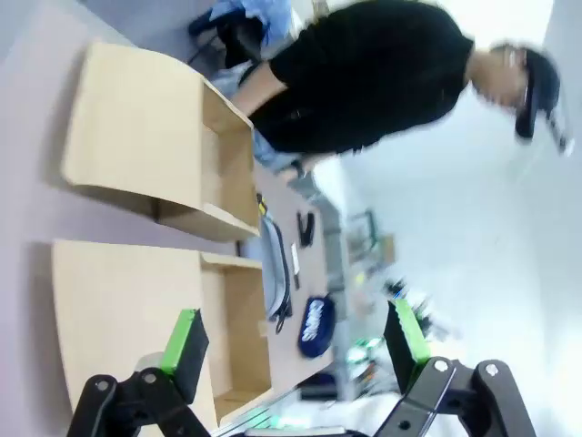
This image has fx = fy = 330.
Work out whether the surface at (524, 377) or the surface at (52, 350) is the more distant one.
the surface at (524, 377)

Depth estimate for the surface at (442, 154), please.
approx. 124.2 in

Is the camera more than 50 in away from the surface at (407, 93)? (yes/no)
no

Tell me the depth offset from the surface at (50, 279) to the surface at (412, 163).
approx. 118.9 in

